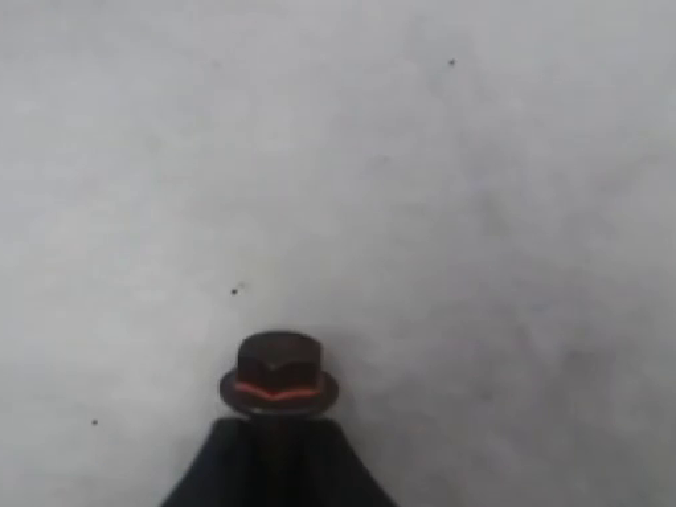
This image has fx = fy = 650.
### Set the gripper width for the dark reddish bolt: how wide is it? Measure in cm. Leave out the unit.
1.8

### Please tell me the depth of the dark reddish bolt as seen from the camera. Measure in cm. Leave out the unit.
10.8

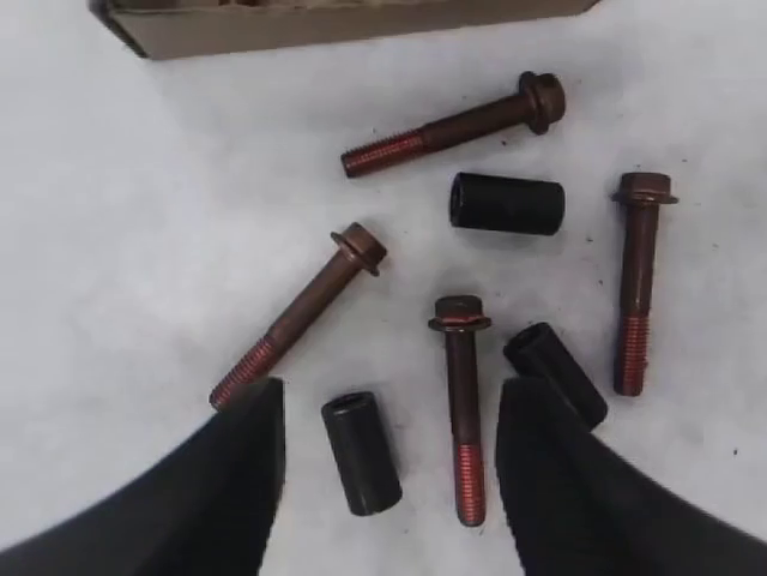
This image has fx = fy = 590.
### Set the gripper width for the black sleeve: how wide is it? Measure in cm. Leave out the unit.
1.8

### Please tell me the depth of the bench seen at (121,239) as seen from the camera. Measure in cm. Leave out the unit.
19.1

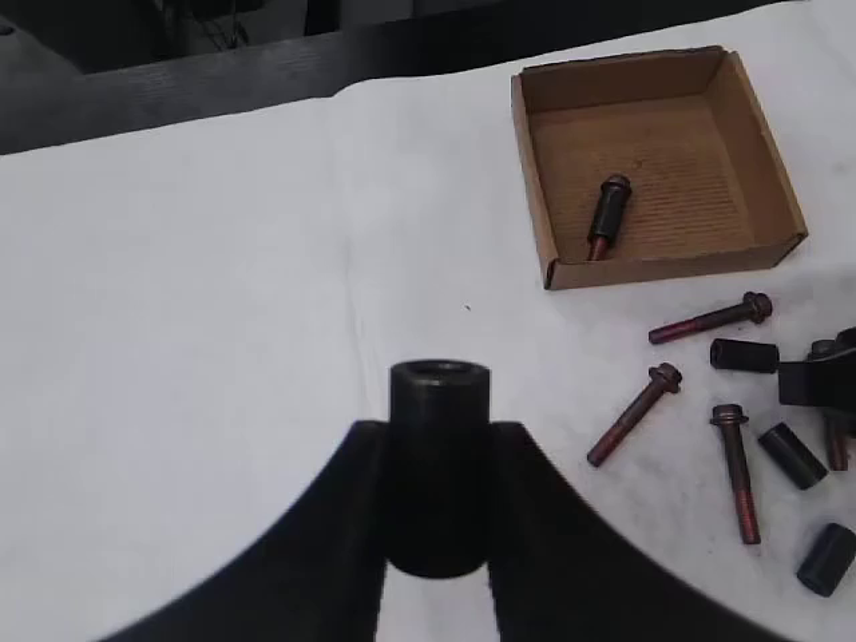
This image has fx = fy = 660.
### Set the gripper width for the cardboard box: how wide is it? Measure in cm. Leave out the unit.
15.9

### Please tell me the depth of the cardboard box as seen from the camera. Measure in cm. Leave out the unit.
41.1

